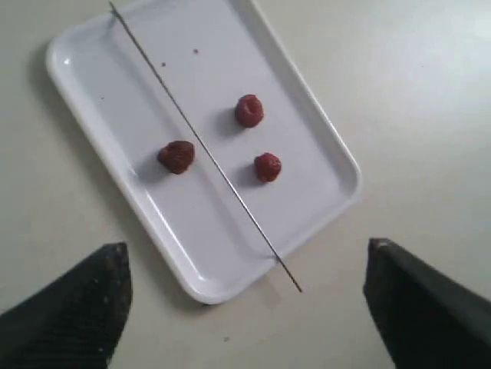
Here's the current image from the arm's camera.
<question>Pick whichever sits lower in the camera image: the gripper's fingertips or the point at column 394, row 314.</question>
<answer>The point at column 394, row 314.</answer>
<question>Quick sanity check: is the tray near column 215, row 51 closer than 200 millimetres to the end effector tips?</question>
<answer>No.</answer>
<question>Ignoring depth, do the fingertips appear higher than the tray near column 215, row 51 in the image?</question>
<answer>No.</answer>
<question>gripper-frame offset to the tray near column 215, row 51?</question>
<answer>28 millimetres left, then 49 millimetres up, then 265 millimetres forward.</answer>
